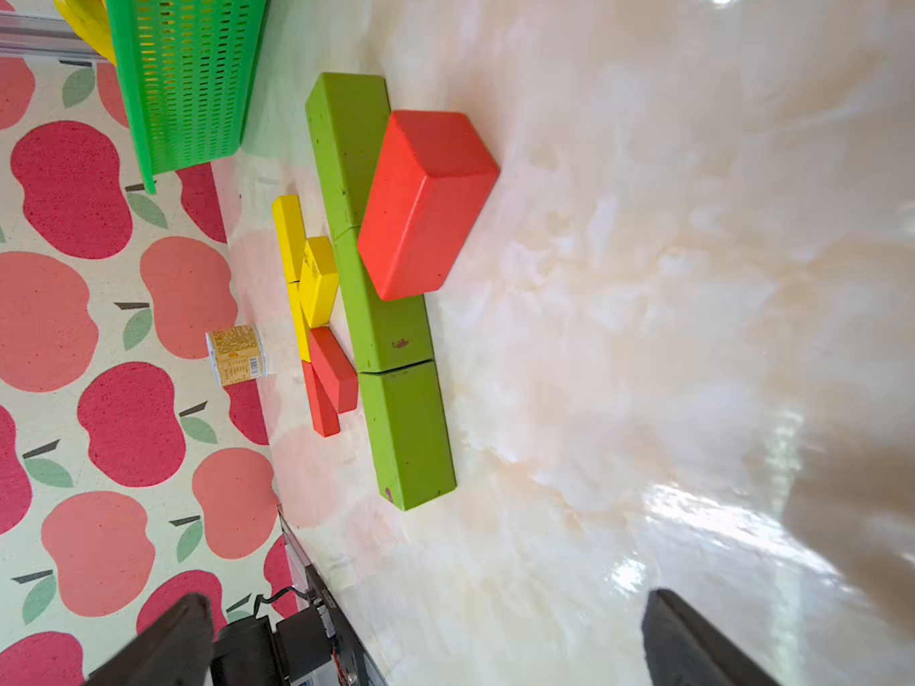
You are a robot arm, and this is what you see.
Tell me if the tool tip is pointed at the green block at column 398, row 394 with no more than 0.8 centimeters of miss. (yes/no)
No.
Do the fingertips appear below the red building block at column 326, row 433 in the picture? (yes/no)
Yes.
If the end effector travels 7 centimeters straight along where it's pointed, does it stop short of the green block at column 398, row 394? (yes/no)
Yes.
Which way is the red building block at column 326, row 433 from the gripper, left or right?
left
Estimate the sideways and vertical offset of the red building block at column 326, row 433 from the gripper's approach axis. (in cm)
left: 7.9; down: 12.6
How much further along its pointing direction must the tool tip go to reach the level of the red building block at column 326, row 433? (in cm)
24.6
